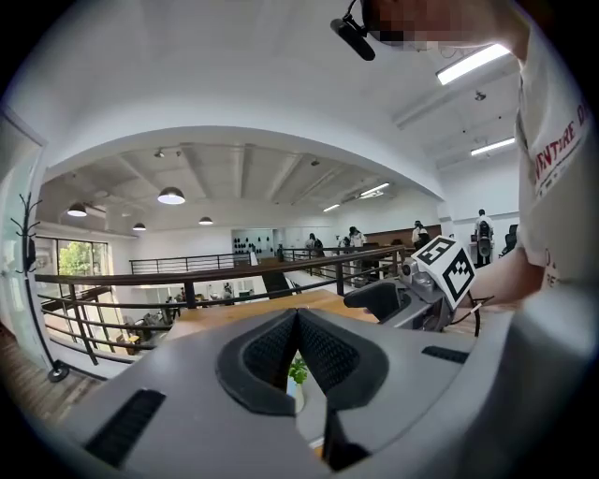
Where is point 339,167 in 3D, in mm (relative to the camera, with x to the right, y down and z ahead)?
(1340, -2289, 4091)

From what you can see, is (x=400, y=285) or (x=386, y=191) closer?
(x=400, y=285)

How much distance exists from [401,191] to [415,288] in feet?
20.656

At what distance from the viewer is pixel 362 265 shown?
9.238 feet

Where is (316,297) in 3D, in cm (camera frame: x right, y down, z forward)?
(13.2, 38.9, 89.8)

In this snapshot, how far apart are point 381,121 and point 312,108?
165.2 cm

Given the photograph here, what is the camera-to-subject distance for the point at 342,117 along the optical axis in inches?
58.34

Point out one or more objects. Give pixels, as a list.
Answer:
- plant (298, 370)

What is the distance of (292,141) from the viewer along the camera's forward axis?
47.68 inches

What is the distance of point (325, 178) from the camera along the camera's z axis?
15.232 ft

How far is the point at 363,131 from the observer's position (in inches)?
63.87

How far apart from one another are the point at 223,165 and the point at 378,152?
4.113 m

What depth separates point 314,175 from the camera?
4.640m

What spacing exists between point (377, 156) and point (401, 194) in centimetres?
429.2

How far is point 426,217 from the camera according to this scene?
3925 mm

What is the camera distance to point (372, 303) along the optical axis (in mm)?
235
